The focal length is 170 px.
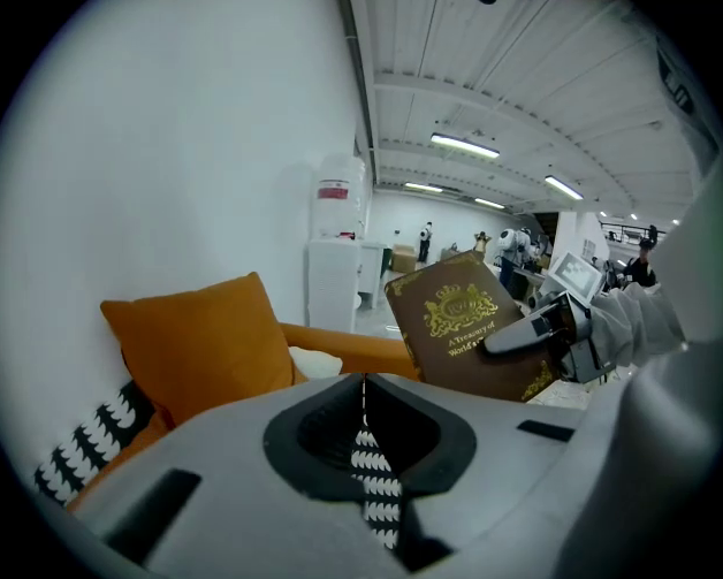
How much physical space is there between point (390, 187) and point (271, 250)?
17.856 ft

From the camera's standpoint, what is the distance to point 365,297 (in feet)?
7.817

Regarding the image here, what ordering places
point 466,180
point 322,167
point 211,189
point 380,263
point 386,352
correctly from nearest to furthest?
point 211,189 → point 386,352 → point 322,167 → point 380,263 → point 466,180

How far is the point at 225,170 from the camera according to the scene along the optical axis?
1.105ft

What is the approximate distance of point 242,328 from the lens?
0.335 metres

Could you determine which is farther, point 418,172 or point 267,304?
point 418,172

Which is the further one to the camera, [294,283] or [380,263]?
[380,263]

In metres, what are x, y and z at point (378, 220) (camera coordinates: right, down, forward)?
(0.523, -2.172, 5.224)

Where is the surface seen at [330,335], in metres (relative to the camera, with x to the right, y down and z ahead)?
(-0.113, 0.171, 0.625)

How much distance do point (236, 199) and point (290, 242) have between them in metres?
0.388

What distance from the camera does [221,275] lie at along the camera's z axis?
0.410 m

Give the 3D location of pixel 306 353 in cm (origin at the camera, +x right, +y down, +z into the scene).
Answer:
(-18.5, 21.8, 55.3)

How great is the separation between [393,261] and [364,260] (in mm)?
2417

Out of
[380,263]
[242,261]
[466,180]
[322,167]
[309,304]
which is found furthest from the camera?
[466,180]

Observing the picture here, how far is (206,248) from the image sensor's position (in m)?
0.344

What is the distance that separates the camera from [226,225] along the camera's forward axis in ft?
1.298

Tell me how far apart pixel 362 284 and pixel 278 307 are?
1.385m

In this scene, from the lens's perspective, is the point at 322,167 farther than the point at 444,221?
No

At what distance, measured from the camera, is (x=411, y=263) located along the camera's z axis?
418.0 centimetres

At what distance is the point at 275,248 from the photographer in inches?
26.62

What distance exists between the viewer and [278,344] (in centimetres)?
42.2

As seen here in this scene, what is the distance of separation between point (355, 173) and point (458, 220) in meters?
5.474

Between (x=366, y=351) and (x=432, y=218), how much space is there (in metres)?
5.594
